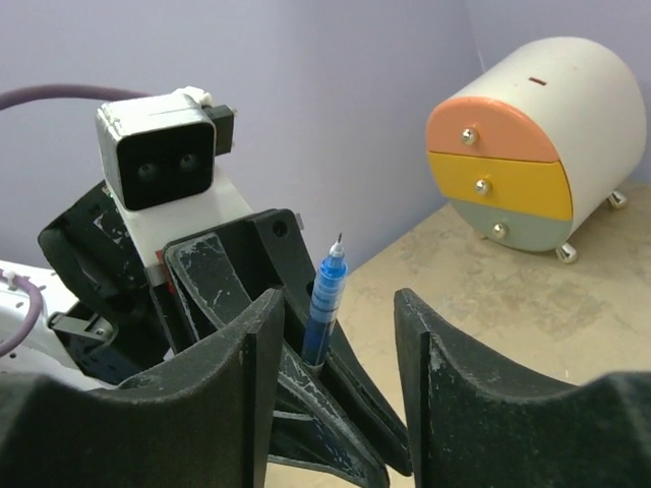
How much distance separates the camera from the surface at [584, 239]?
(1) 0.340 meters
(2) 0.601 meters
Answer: (2)
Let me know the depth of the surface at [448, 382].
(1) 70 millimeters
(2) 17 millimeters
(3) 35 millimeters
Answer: (1)
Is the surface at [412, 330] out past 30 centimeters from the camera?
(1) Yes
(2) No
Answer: (2)
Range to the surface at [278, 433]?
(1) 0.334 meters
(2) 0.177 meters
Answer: (2)
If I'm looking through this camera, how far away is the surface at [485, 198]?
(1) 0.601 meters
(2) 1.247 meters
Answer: (1)
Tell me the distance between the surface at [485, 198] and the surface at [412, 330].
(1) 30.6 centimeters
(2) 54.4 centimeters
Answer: (2)
